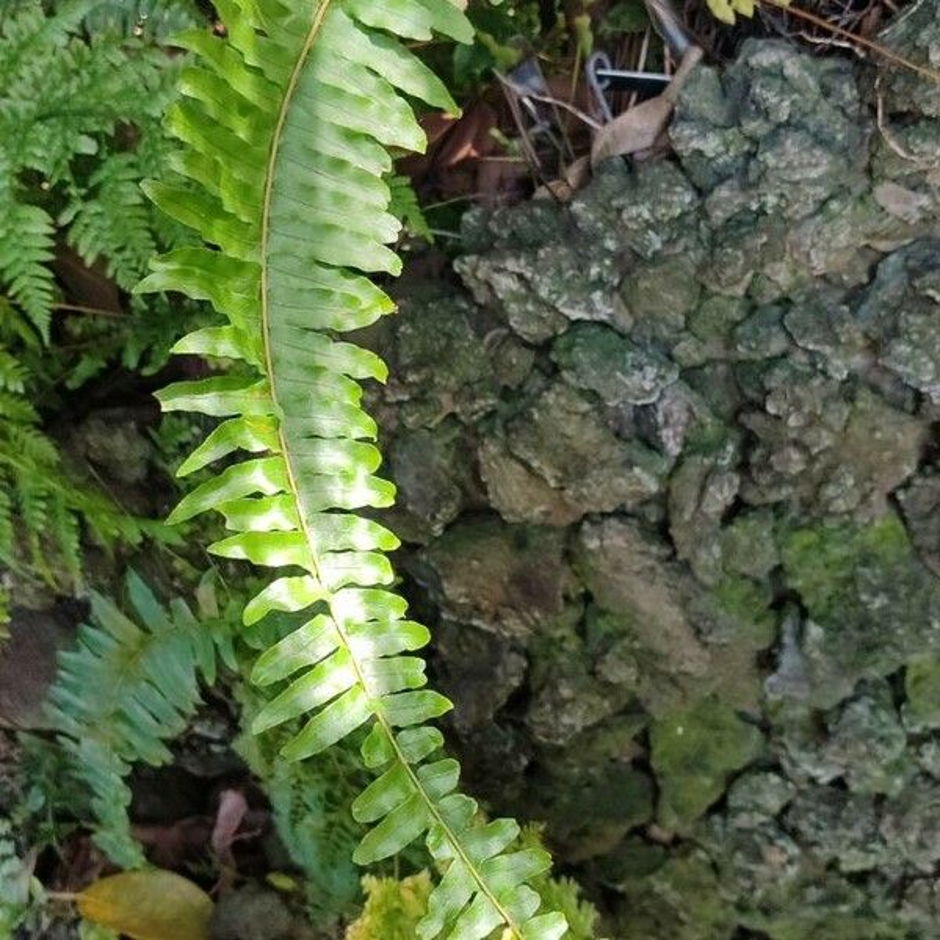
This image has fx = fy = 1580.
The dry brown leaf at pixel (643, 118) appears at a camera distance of 0.820 meters.
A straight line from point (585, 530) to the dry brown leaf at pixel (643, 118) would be 0.224 meters long.
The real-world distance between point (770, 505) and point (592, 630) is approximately 0.127 meters.
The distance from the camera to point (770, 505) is 0.860 meters.
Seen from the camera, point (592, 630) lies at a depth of 0.907 meters.
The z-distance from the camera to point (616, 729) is 0.932 meters.
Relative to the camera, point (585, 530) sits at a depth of 0.873 meters.
